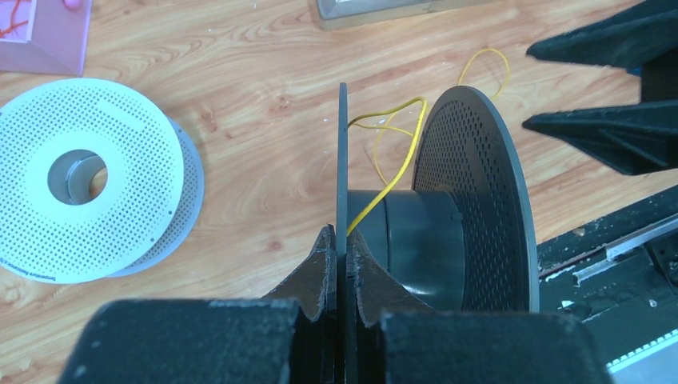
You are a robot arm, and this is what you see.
From this vantage point, how far off is the point at column 361, row 80 in inches? No need to be exact.
17
The point at column 166, row 241: more than 8in from the lens or not? (Y/N)
Y
Is it the point at column 612, row 236 or the point at column 24, row 42 that's closer to the camera?
point at column 24, row 42
Calculate the distance from the point at column 24, row 42 to the point at column 166, row 241. Report lengths in inches. No need to be exact.
9
If I'm looking through this camera, how far away is the point at column 604, row 330 in inches? No need to be exact.
16
How far into the scene is the point at column 592, row 168, counting from the camera in inches? No need to be exact.
17
